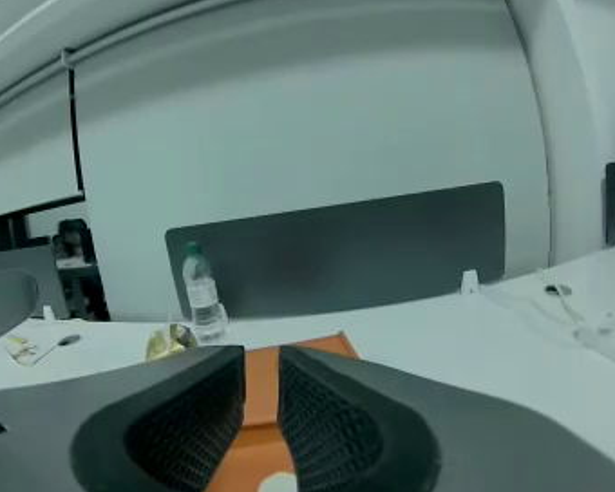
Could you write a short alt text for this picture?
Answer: A robot gripper reaches toward a white desk with an orange object, a crumpled gold item and a clear bottle in front of a grey divider.
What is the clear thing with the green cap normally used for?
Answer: Holding drinks
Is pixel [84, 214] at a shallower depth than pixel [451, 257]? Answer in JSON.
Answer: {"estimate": false}
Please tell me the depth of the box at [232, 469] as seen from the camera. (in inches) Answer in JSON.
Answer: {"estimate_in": 11.0}
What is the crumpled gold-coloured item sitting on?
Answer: The white desk
